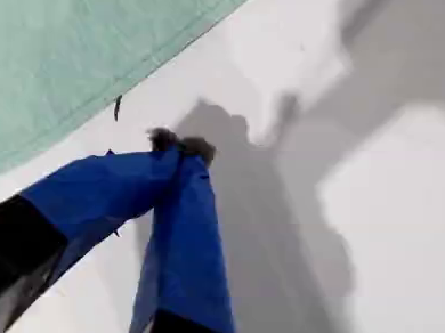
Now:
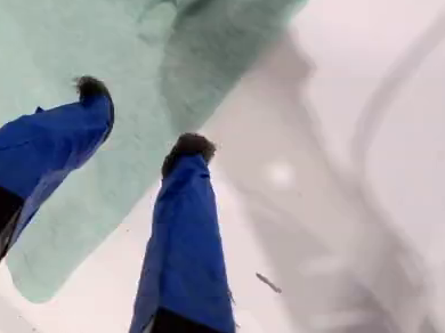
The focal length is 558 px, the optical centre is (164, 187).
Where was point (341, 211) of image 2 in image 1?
[340, 124]
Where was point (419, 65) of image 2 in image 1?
out of view
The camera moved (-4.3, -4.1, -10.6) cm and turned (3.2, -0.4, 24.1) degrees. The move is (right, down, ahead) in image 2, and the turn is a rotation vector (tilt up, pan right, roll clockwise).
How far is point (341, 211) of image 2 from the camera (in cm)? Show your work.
In image 1: (340, 124)
Lens distortion: small
With the camera's turn undone = (340, 124) rotated by (-3.2, 0.4, -24.1) degrees = (308, 88)
Parallax in y = 88 - 211 = -123 px
Pixels from centre = 88 - 187 = -99 px
Depth = (focal length * move down - pixels from centre * move ahead) / parallax = (558 * (-4.1) - (-99) * (-10.6)) / (-123) = (-2287.8 - 1049.4) / (-123) = -3337.2 / (-123) = 27.1 cm
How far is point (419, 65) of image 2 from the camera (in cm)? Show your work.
In image 1: out of view, so can't triangulate
Depth by eye: about 23.8 cm
